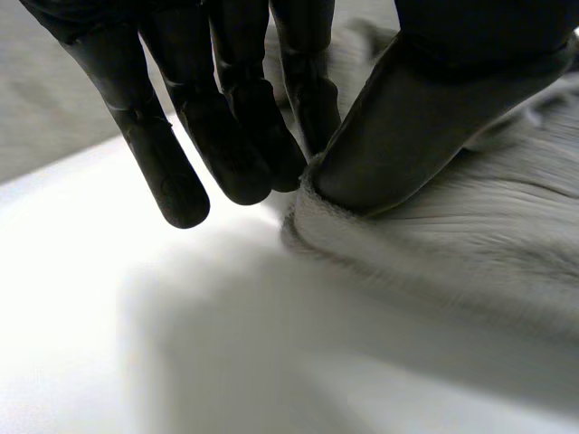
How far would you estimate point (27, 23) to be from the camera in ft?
1.651

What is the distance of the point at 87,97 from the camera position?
22.56 inches

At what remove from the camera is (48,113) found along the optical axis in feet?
1.781

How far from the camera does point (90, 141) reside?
590mm

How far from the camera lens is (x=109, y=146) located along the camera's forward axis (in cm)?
57.1

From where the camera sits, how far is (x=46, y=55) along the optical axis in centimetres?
52.5
